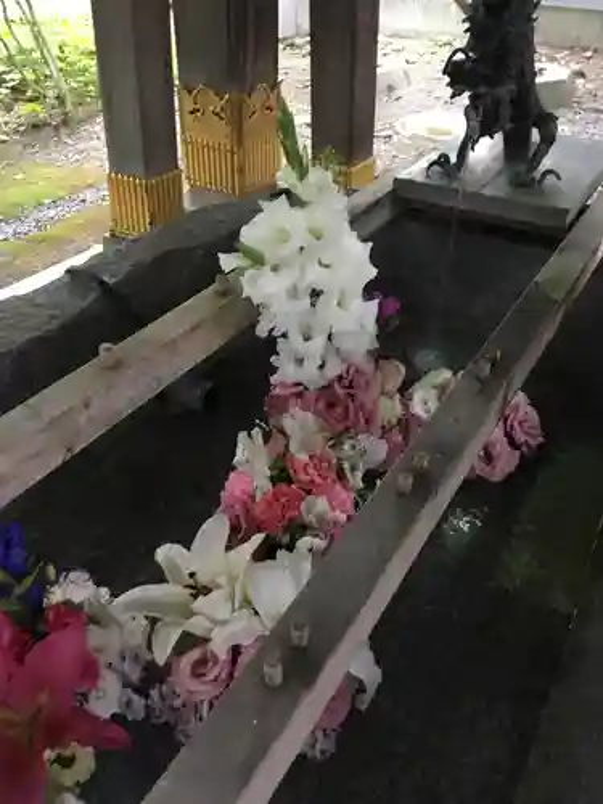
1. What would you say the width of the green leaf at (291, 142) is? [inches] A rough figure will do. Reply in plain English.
The green leaf at (291, 142) measures 1 inch across.
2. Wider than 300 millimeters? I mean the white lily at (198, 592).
no
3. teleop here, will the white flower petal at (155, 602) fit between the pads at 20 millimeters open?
no
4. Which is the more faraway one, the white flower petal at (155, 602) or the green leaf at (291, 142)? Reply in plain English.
Of the white flower petal at (155, 602) and the green leaf at (291, 142), the one farther from the camera is the green leaf.
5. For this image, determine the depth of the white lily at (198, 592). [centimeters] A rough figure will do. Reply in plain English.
Along the camera's viewing axis, the white lily at (198, 592) is 180 centimeters out.
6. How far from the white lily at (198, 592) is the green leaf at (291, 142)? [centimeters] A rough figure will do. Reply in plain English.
Taking depth into account, the green leaf at (291, 142) and the white lily at (198, 592) are 70 centimeters apart.
